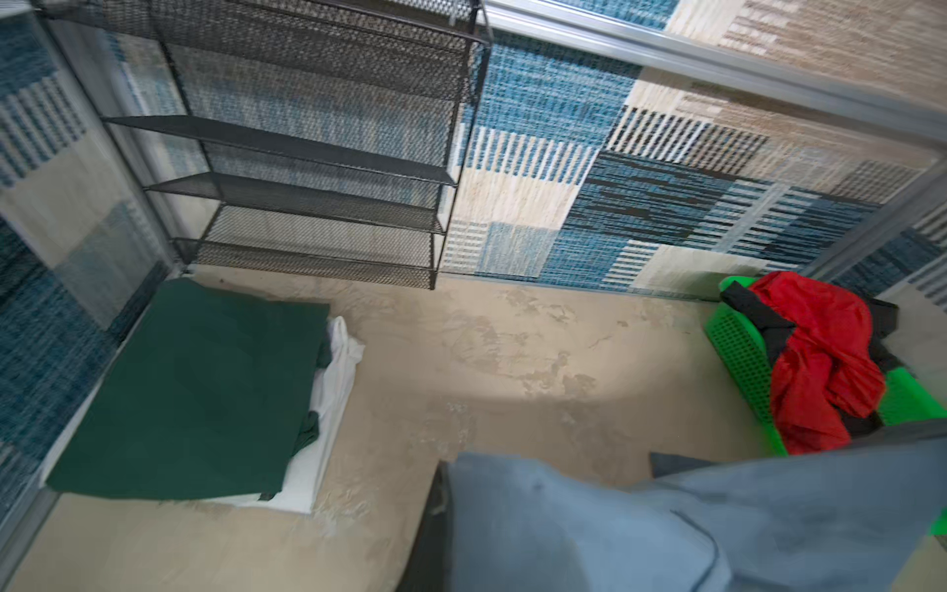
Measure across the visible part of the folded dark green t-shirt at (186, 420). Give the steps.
Physical size ≈ 23.0 cm
Opposite edges: (174, 500), (209, 287)
Apparent size = √((209 − 174)² + (500 − 287)²) = 216 px
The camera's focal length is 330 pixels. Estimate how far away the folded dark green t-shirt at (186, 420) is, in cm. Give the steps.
Distance from the camera = focal length × physical size / apparent size = 330 × 23.0 / 216 = 35.1 cm
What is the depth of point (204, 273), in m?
0.519
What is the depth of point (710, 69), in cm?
38.8
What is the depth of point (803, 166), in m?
0.528
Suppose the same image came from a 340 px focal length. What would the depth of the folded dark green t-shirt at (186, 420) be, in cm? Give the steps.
Distance from the camera = focal length × physical size / apparent size = 340 × 23.0 / 216 = 36.2 cm
